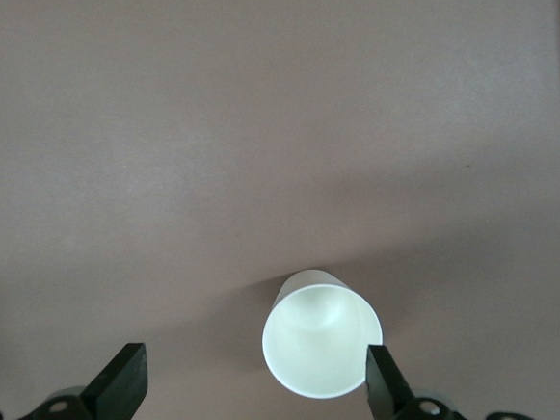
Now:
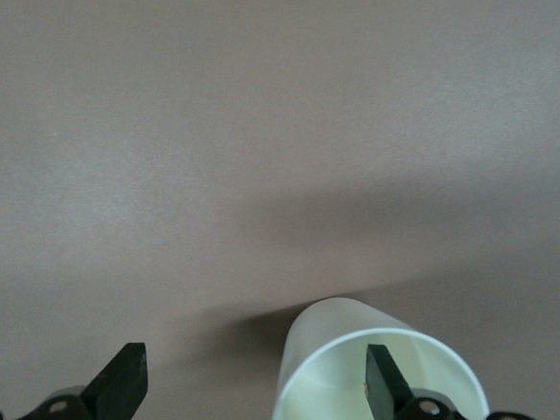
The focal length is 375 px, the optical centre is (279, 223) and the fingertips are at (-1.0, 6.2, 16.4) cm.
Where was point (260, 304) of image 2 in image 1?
[259, 275]
